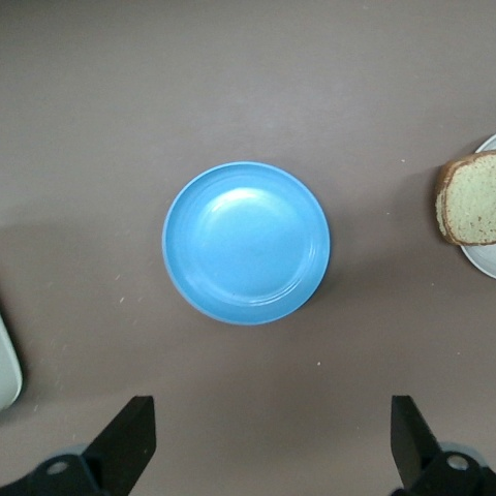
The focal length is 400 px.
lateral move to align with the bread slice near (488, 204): 23.1 cm right
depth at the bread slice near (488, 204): 46.8 cm
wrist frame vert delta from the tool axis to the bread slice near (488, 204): 9.2 cm up
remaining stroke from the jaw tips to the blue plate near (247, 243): 33.8 cm
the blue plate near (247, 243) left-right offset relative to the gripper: 5.6 cm left
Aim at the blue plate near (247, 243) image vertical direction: Up
